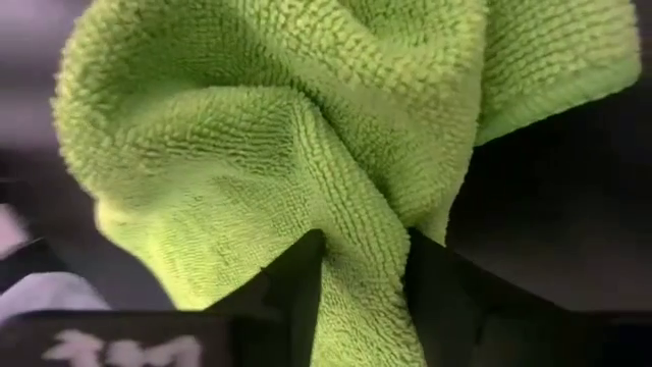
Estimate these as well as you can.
Give me the depth of the point at (272, 219). Report lengths in millimetres. Number only. -> 108
At what distance from the camera does the point at (280, 114) appear in millimetres? Number only. -> 93
Compare the point at (262, 301) with the point at (260, 249): which one is closer to the camera? -> point at (262, 301)
Work out how far the point at (262, 301) is from the point at (267, 156). Report lengths in millimetres. Number only. -> 49
